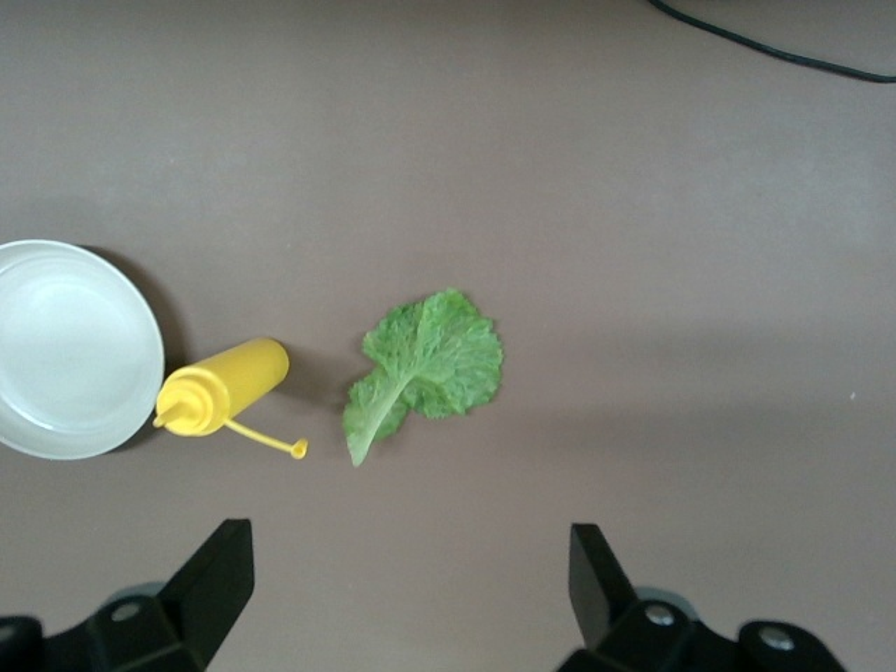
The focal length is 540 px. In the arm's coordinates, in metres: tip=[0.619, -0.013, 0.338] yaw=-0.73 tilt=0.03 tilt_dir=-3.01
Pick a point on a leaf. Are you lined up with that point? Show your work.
Leaf: at (437, 353)
Going straight down, the gripper lands at: (443, 355)
Offset right in the image ≈ -0.006 m
Offset up in the image ≈ 0.002 m
Image right, in the arm's axes = (cos(yaw), sin(yaw)) = (cos(-0.73), sin(-0.73)) = (0.745, -0.667)
Image up, in the arm's axes = (-sin(yaw), cos(yaw)) = (0.667, 0.745)
Move = offset right * image right + offset up * image up = -0.006 * (0.745, -0.667) + 0.002 * (0.667, 0.745) = (-0.003, 0.005) m
Target = tip + move = (0.619, -0.013) + (-0.003, 0.005) = (0.616, -0.008) m
Length of the move = sqrt((-0.003)^2 + 0.005^2) = 0.006 m
Lined up (within 0.02 m)? 0.006 < 0.02, so yes
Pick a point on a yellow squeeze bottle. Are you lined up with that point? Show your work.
Yellow squeeze bottle: at (200, 399)
Going straight down, the gripper lands at: (443, 355)
Offset right in the image ≈ -0.155 m
Offset up in the image ≈ -0.005 m
Image right, in the arm's axes = (cos(yaw), sin(yaw)) = (cos(-0.73), sin(-0.73)) = (0.745, -0.667)
Image up, in the arm's axes = (-sin(yaw), cos(yaw)) = (0.667, 0.745)
Move = offset right * image right + offset up * image up = -0.155 * (0.745, -0.667) + (-0.005) * (0.667, 0.745) = (-0.119, 0.100) m
Target = tip + move = (0.619, -0.013) + (-0.119, 0.100) = (0.500, 0.087) m
Length of the move = sqrt((-0.119)^2 + 0.100^2) = 0.155 m
Lined up (within 0.02 m)? 0.155 >= 0.02, so no
